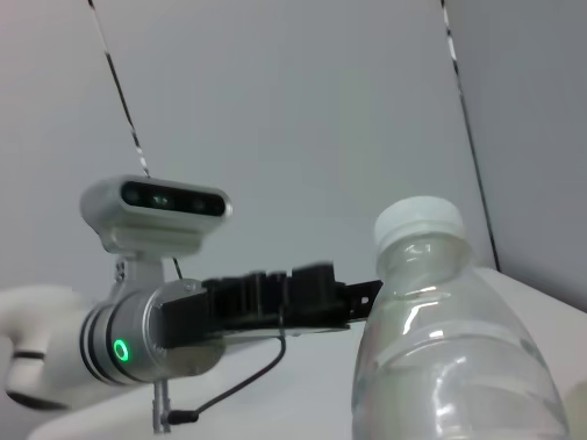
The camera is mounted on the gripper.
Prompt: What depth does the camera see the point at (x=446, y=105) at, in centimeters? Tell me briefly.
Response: The depth of the point at (x=446, y=105) is 89.8cm.

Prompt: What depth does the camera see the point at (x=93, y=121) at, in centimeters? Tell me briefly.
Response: The depth of the point at (x=93, y=121) is 79.9cm.

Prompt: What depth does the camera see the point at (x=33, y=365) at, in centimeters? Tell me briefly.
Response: The depth of the point at (x=33, y=365) is 47.0cm.

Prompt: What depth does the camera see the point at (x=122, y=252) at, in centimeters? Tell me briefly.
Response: The depth of the point at (x=122, y=252) is 46.8cm.

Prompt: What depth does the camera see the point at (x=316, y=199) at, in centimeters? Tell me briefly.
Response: The depth of the point at (x=316, y=199) is 88.7cm.

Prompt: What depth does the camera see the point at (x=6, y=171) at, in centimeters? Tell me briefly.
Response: The depth of the point at (x=6, y=171) is 78.7cm.

